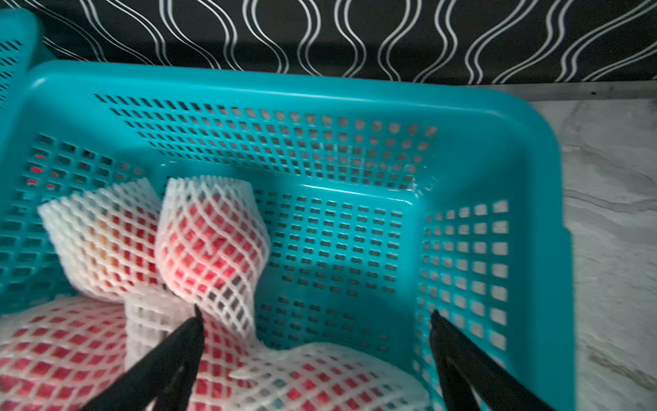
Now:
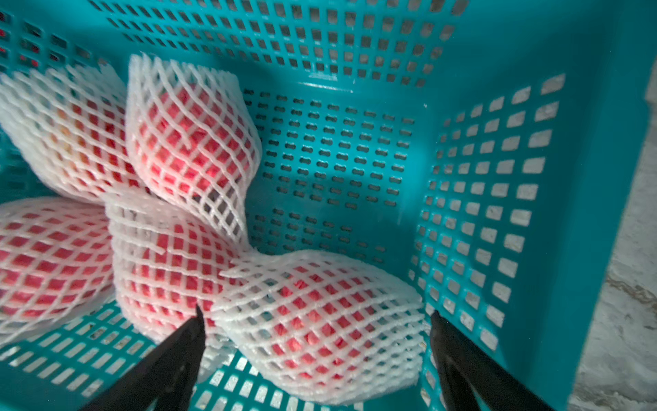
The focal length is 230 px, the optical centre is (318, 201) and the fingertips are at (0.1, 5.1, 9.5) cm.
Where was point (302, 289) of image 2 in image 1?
[311, 391]
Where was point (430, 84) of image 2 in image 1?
[415, 182]
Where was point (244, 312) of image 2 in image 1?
out of view
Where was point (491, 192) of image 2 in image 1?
[473, 289]
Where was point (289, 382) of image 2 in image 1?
out of view
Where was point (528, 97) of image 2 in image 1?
[486, 212]
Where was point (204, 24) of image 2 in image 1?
[221, 140]
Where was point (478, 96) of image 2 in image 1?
[450, 202]
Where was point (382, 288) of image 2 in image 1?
[388, 385]
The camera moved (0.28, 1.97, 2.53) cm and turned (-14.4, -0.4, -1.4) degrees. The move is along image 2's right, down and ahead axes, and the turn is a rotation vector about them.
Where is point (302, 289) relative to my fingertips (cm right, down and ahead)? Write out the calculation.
In image 1: (311, 391)
Lens distortion: small, but non-square pixels can throw off triangulation
Estimated depth ≈ 12.9 cm
Right of the camera ≈ -0.9 cm
Down from the camera ≈ 4.6 cm
From the fingertips = (right, down, depth) - fingertips = (-0.9, 4.6, 12.9) - (0.1, 5.1, 9.5) = (-1.0, -0.5, 3.4) cm
Between the fingers? no
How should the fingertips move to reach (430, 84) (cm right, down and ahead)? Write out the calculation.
In image 1: (415, 182)
Lens distortion: small, but non-square pixels can throw off triangulation
Estimated depth ≈ 16.0 cm
Right of the camera ≈ 7.8 cm
Down from the camera ≈ -7.6 cm
From the fingertips = (right, down, depth) - fingertips = (7.8, -7.6, 16.0) - (0.1, 5.1, 9.5) = (7.7, -12.7, 6.5) cm
Between the fingers? no
